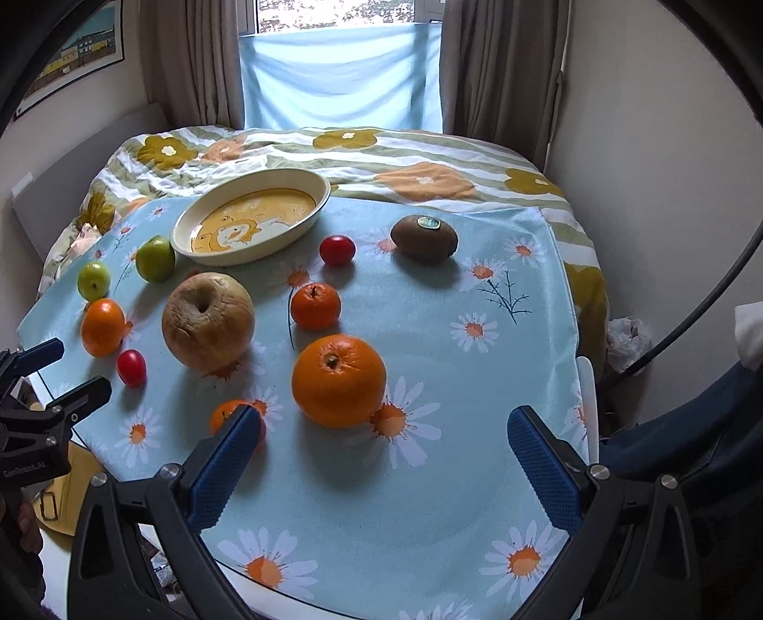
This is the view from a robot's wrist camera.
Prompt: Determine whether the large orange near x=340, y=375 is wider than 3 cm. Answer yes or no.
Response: yes

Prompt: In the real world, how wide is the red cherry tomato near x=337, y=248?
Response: about 3 cm

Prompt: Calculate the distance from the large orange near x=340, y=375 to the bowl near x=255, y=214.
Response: about 28 cm

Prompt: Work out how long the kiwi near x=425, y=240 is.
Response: about 6 cm

